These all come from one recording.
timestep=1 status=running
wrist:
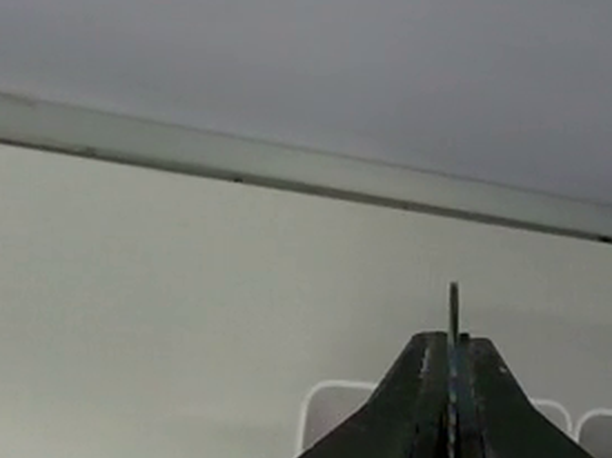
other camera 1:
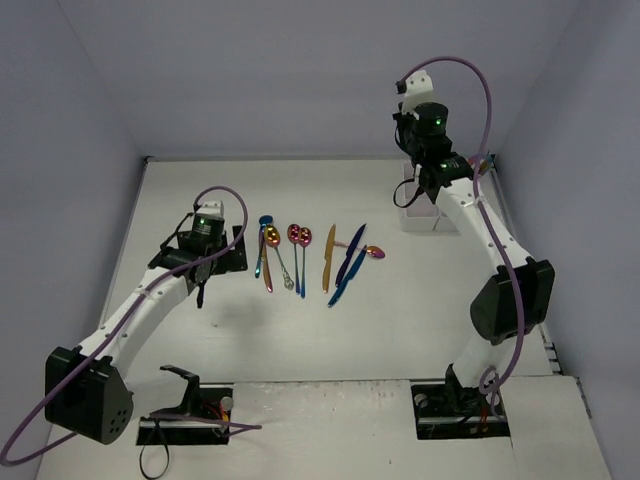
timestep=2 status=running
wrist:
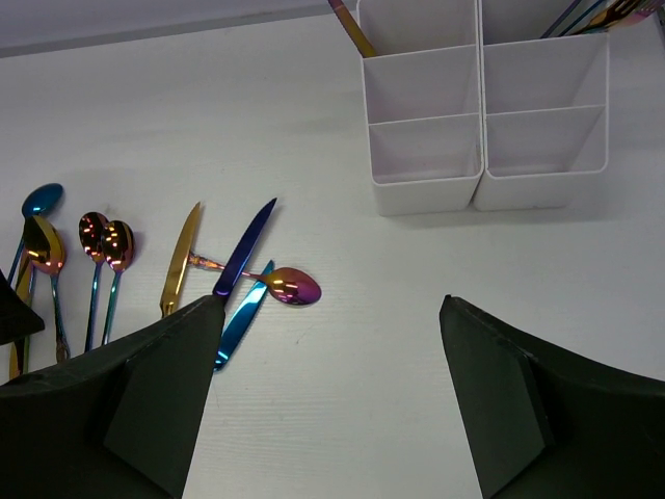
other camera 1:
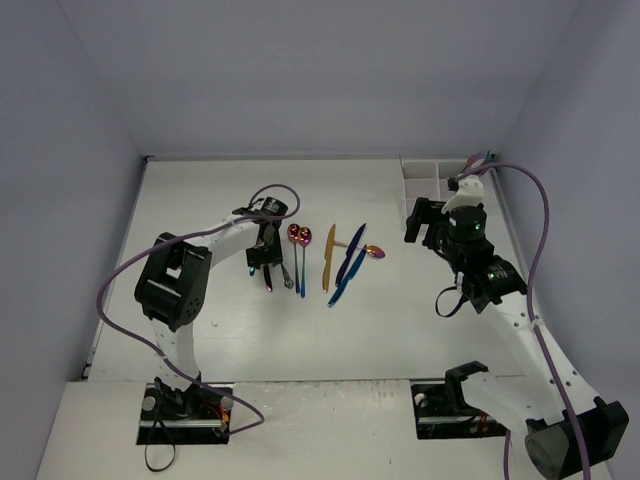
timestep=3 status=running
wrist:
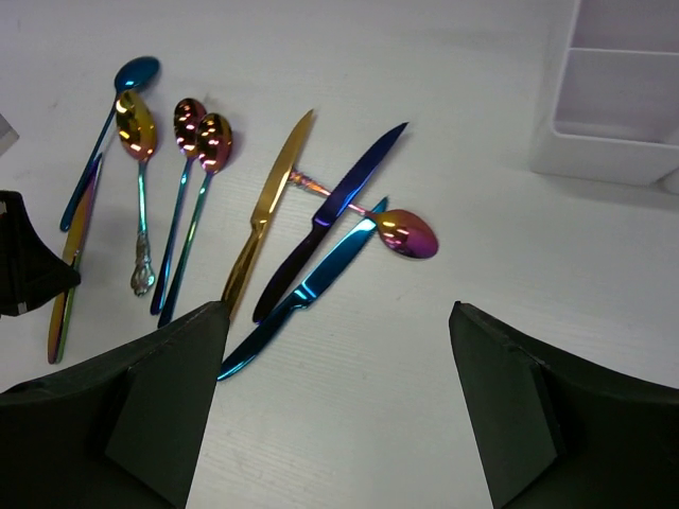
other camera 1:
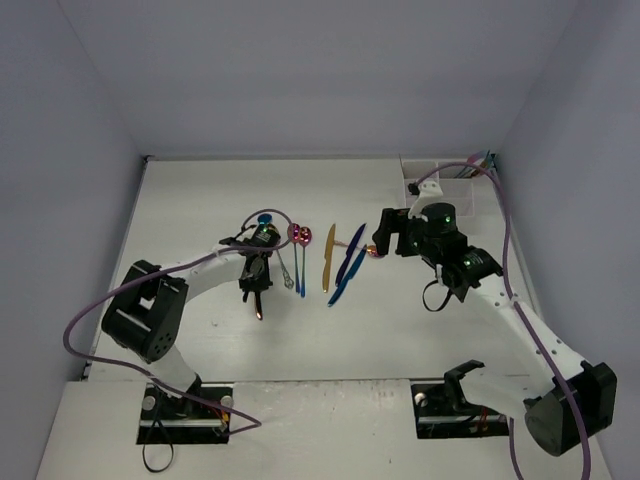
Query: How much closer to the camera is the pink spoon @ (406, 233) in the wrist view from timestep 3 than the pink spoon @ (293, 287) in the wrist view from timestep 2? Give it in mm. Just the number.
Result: 55
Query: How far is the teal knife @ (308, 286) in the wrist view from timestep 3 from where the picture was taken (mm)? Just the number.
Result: 357
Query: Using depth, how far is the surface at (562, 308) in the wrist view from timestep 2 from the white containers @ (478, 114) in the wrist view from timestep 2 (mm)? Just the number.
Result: 184
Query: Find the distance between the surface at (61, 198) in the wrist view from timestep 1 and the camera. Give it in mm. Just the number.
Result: 440
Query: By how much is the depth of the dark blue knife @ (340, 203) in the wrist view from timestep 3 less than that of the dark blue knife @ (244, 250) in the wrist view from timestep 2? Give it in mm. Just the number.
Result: 59
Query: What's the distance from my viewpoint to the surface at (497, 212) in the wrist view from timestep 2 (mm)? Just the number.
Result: 396
